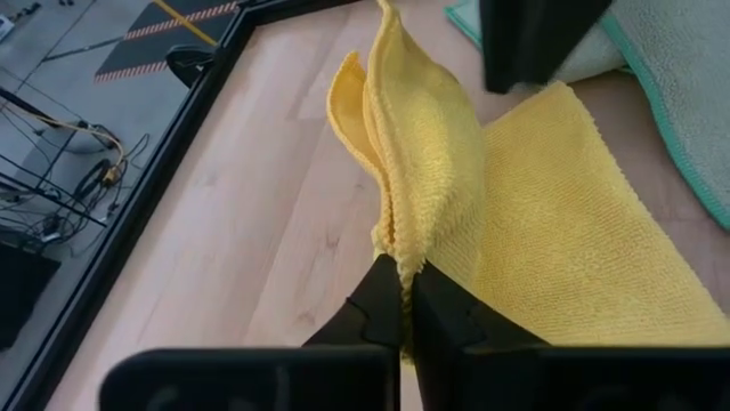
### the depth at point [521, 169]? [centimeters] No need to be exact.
20 cm.

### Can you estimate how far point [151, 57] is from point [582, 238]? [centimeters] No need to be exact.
326 cm.

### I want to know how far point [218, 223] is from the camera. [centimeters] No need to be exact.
30 cm.

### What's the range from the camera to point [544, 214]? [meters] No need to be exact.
0.19 m.

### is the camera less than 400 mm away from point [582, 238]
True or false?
True.

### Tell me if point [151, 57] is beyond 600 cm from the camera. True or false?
False.

